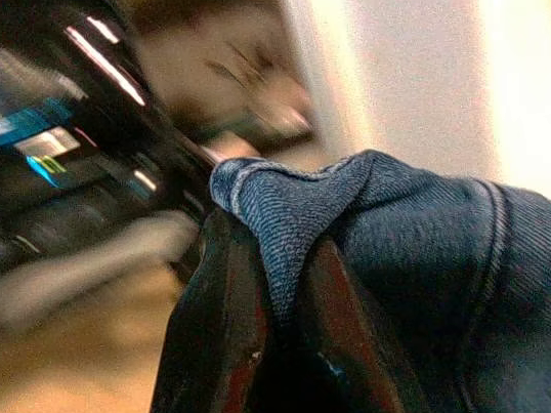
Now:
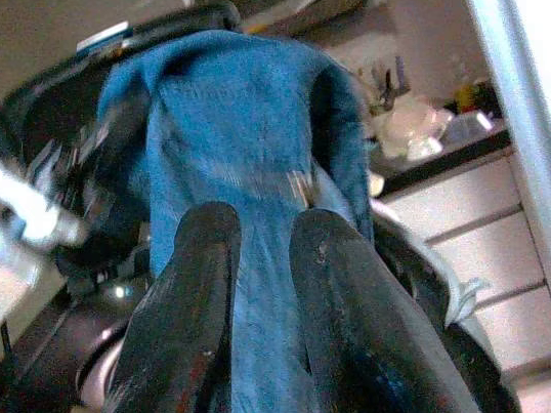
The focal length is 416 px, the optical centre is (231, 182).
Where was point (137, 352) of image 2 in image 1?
on the gripper
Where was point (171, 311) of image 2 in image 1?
on the gripper
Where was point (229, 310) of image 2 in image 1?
on the gripper
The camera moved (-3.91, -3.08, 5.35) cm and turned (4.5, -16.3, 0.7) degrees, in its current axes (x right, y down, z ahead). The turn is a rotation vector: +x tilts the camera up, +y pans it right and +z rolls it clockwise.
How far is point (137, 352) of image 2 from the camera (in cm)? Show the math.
Same point in image 1: it moves with the camera, so can't triangulate
Depth ≈ 6.0 cm
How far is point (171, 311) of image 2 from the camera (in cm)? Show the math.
Same point in image 1: it moves with the camera, so can't triangulate
Depth ≈ 6.4 cm
